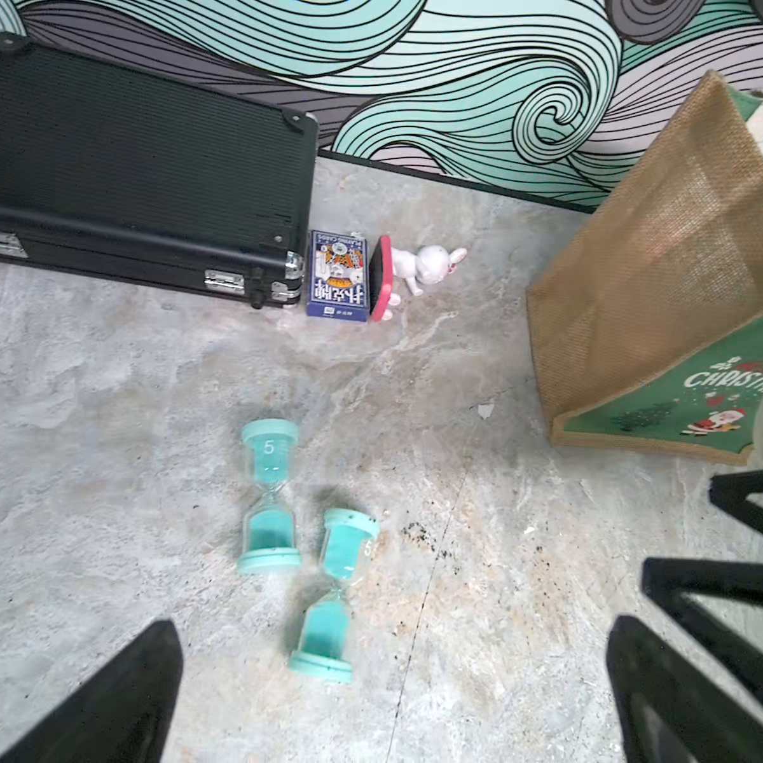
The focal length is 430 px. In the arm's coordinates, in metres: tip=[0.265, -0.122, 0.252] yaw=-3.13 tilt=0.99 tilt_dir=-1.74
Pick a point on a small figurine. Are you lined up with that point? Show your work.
Small figurine: at (424, 268)
Spot straight below the gripper: (302, 636)
Gap right in the picture ≈ 0.094 m
Gap up in the picture ≈ 0.313 m
Picture right, in the arm's axes = (cos(yaw), sin(yaw)) = (cos(-3.13), sin(-3.13)) = (-1.000, -0.012)
Picture up, in the arm's axes = (-sin(yaw), cos(yaw)) = (0.012, -1.000)
Move = gap right × picture right + gap up × picture up = 0.094 × (-1.000, -0.012) + 0.313 × (0.012, -1.000) = (-0.090, -0.314) m
Goal = tip + move = (0.265, -0.122) + (-0.090, -0.314) = (0.175, -0.436) m
Distance to move = √((-0.090)² + (-0.314)²) = 0.327 m
Lined up (within 0.02 m)? 0.327 ≥ 0.02, so no
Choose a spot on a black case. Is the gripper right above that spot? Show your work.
Black case: at (85, 165)
Spot straight below the gripper: (302, 636)
Gap right in the picture ≈ -0.210 m
Gap up in the picture ≈ 0.320 m
Picture right, in the arm's axes = (cos(yaw), sin(yaw)) = (cos(-3.13), sin(-3.13)) = (-1.000, -0.012)
Picture up, in the arm's axes = (-sin(yaw), cos(yaw)) = (0.012, -1.000)
Move = gap right × picture right + gap up × picture up = -0.210 × (-1.000, -0.012) + 0.320 × (0.012, -1.000) = (0.214, -0.317) m
Goal = tip + move = (0.265, -0.122) + (0.214, -0.317) = (0.479, -0.439) m
Distance to move = √(0.214² + (-0.317)²) = 0.382 m
Lined up (within 0.02 m)? 0.382 ≥ 0.02, so no
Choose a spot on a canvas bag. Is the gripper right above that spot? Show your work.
Canvas bag: at (687, 292)
Spot straight below the gripper: (302, 636)
Gap right in the picture ≈ 0.241 m
Gap up in the picture ≈ 0.202 m
Picture right, in the arm's axes = (cos(yaw), sin(yaw)) = (cos(-3.13), sin(-3.13)) = (-1.000, -0.012)
Picture up, in the arm's axes = (-sin(yaw), cos(yaw)) = (0.012, -1.000)
Move = gap right × picture right + gap up × picture up = 0.241 × (-1.000, -0.012) + 0.202 × (0.012, -1.000) = (-0.239, -0.205) m
Goal = tip + move = (0.265, -0.122) + (-0.239, -0.205) = (0.026, -0.327) m
Distance to move = √((-0.239)² + (-0.205)²) = 0.315 m
Lined up (within 0.02 m)? 0.315 ≥ 0.02, so no
